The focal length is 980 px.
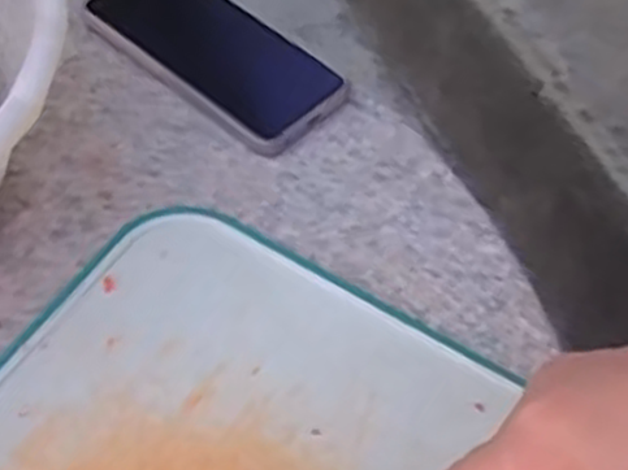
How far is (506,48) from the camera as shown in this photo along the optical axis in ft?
3.758

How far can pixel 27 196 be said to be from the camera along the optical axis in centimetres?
51.5

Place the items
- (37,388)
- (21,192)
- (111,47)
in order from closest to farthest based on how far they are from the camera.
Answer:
(37,388) < (21,192) < (111,47)

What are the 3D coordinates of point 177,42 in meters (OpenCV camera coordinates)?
(-0.081, -0.114, 0.578)

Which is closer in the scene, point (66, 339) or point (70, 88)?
point (66, 339)

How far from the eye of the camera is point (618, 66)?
3.725ft

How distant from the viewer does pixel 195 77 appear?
0.560m

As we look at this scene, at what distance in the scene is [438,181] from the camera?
1.804 feet

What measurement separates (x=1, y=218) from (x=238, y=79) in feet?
0.515

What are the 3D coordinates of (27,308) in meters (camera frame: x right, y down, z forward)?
(-0.141, 0.036, 0.474)

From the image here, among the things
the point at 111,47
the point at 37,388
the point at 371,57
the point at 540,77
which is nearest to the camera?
the point at 37,388

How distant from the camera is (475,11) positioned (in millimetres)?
1195

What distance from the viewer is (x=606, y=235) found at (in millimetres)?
1118

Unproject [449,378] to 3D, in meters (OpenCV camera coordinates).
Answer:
(0.063, 0.068, 0.468)

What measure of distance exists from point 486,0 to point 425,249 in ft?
2.434

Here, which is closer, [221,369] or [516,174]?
[221,369]

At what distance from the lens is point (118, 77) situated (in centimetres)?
57.1

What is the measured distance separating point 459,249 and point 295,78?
142 mm

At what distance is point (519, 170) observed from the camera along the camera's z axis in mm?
1197

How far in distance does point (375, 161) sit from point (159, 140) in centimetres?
12.2

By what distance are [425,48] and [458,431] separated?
88.4 centimetres

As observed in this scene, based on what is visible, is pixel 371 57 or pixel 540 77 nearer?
pixel 540 77

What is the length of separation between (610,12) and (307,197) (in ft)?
2.607
